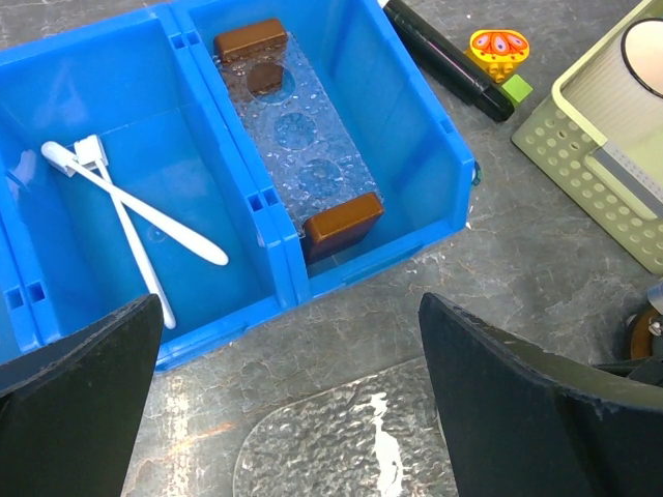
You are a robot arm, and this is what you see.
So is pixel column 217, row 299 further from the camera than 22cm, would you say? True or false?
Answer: True.
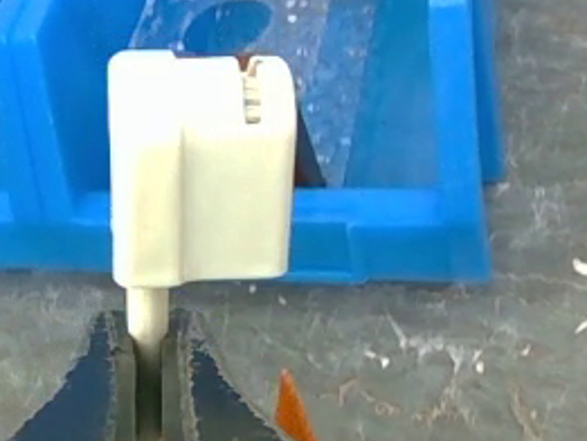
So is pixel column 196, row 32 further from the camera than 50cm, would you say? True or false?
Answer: False.
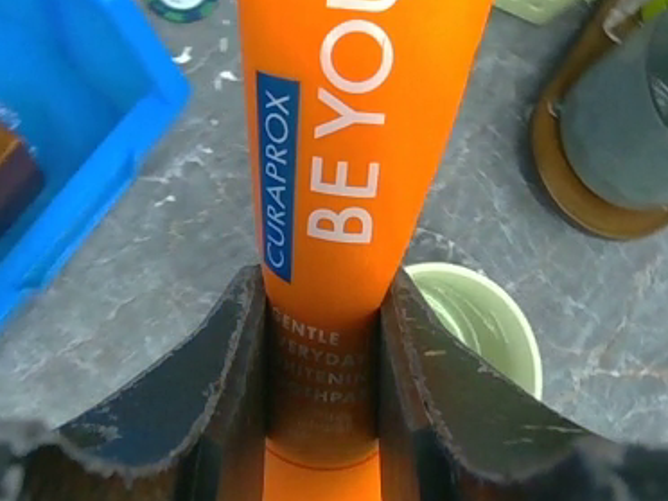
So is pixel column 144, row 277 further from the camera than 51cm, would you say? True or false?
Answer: False.
